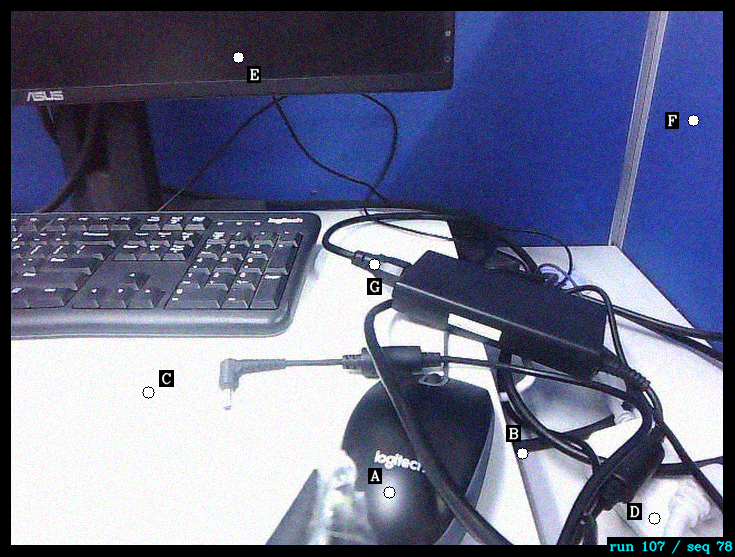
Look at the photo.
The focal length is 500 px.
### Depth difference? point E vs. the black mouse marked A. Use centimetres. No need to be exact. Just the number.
18

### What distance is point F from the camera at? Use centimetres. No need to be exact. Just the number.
44

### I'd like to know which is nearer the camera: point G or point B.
point B

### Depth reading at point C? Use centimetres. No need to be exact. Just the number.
29

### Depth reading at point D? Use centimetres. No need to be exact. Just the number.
23

